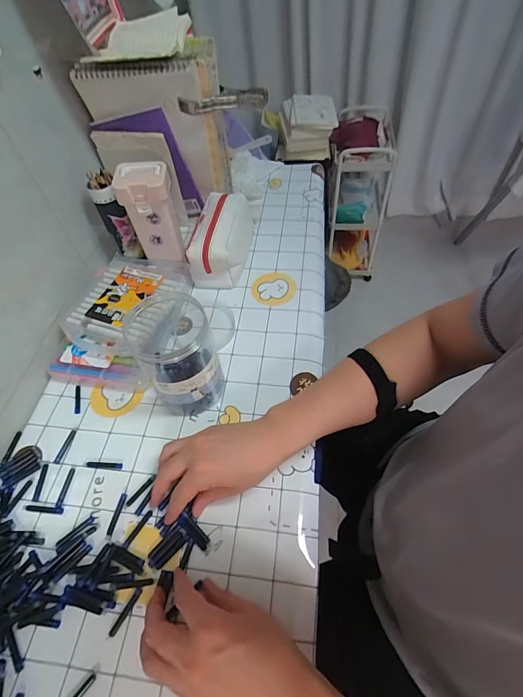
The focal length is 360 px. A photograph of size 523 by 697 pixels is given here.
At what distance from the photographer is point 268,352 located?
580 mm

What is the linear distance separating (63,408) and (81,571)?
226mm

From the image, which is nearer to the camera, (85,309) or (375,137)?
(85,309)

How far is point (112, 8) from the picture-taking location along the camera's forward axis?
600 mm

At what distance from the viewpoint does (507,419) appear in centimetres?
29.9

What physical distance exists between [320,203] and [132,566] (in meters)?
0.766

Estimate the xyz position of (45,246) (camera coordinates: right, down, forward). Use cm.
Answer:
(-33.0, -15.7, 55.4)

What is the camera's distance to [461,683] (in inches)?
12.08

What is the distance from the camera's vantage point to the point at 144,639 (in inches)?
13.04

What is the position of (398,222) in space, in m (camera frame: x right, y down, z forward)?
(0.700, -0.643, 1.855)

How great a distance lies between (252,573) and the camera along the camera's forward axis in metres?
0.402

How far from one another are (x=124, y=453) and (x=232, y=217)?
44.6 centimetres

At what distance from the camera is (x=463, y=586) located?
30.1cm

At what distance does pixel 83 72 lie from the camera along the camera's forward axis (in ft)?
1.833

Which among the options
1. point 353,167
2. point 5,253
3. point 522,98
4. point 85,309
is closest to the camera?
point 5,253

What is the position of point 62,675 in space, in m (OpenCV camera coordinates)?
(-0.197, 0.324, 0.359)

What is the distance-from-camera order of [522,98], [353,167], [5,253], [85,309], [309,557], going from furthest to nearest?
[522,98] → [353,167] → [85,309] → [5,253] → [309,557]

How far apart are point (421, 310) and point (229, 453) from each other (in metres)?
1.917

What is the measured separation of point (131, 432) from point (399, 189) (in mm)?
1751

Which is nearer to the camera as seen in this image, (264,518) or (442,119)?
(264,518)

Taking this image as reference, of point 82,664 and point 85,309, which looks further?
point 85,309

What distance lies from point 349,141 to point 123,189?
1154 mm

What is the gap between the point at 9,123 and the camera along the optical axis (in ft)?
1.564
